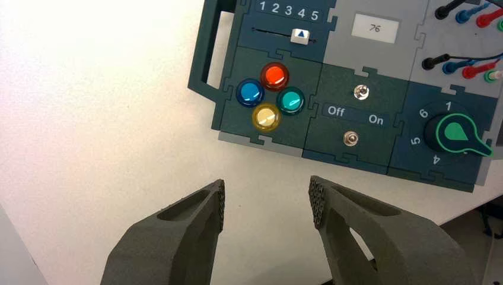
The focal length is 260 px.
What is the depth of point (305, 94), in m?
0.29
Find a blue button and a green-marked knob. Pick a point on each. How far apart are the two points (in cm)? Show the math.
Blue button: pixel (249, 94), depth ≈ 28.3 cm
Green-marked knob: pixel (454, 133), depth ≈ 27.7 cm
Offset in the image plane ≈ 22.7 cm
Depth offset = 28.3 - 27.7 = 0.6 cm
Distance = √(offset in the image plane² + depth offset²) = √(22.7² + 0.6²) = 22.7 cm
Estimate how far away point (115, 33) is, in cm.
38.1
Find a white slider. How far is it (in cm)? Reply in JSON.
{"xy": [301, 36], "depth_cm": 27.1}
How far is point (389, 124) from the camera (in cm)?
28.6
